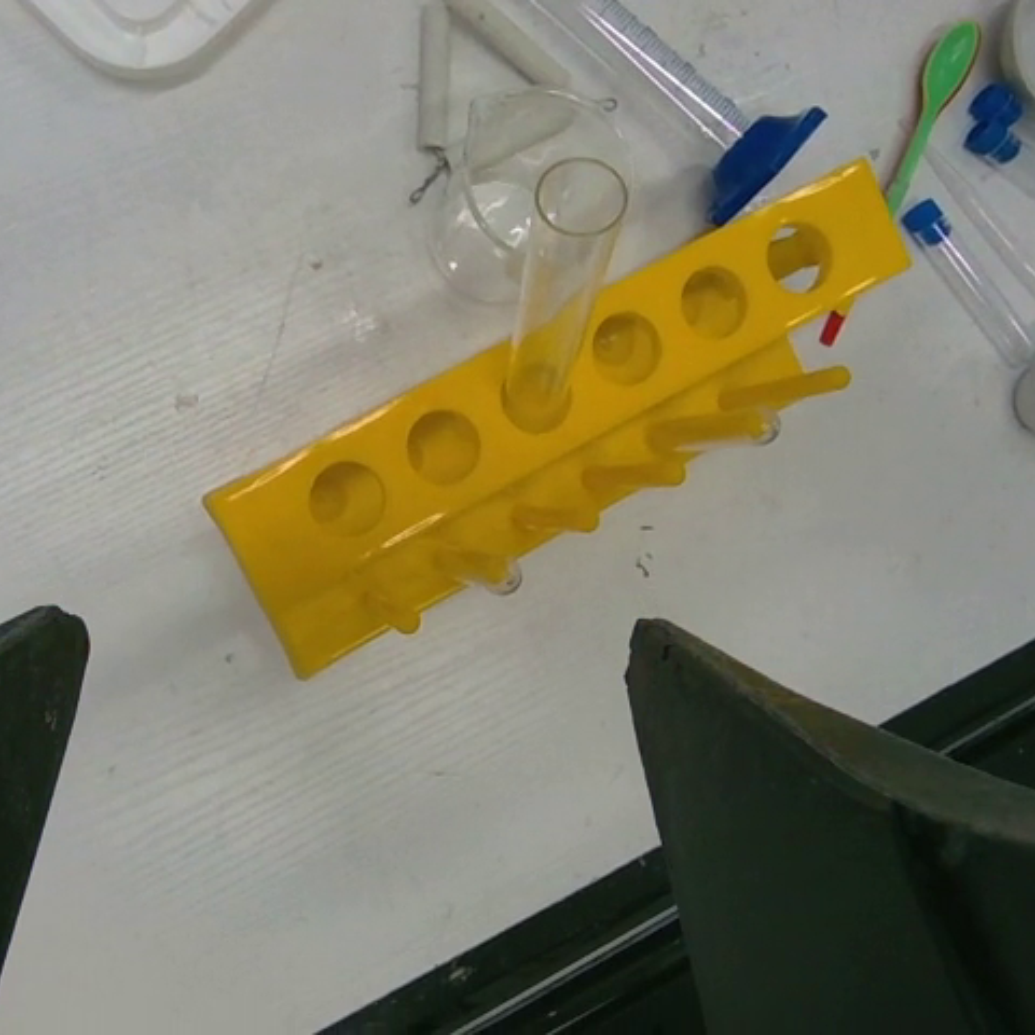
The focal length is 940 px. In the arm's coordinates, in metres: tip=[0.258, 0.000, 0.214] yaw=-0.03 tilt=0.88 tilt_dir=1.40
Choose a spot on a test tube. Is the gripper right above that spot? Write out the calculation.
Test tube: at (923, 221)
Where the gripper would land: (300, 579)
Gap right in the picture: about 0.264 m
Gap up in the picture: about 0.142 m
Picture right, in the arm's axes = (cos(yaw), sin(yaw)) = (cos(-0.03), sin(-0.03)) = (1.000, -0.030)
Picture up, in the arm's axes = (-sin(yaw), cos(yaw)) = (0.030, 1.000)
Move = gap right * picture right + gap up * picture up = 0.264 * (1.000, -0.030) + 0.142 * (0.030, 1.000) = (0.268, 0.134) m
New position = tip + move = (0.258, 0.000) + (0.268, 0.134) = (0.526, 0.134) m
Length of the move = sqrt(0.268^2 + 0.134^2) = 0.300 m
Lined up (within 0.02 m)? 0.300 >= 0.02, so no
